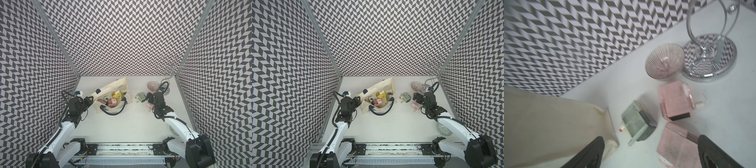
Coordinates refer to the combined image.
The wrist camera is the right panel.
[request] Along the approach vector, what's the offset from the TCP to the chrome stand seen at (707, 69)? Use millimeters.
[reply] 178 mm.
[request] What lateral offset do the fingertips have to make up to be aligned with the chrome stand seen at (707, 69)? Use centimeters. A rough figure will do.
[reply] 18 cm to the right.
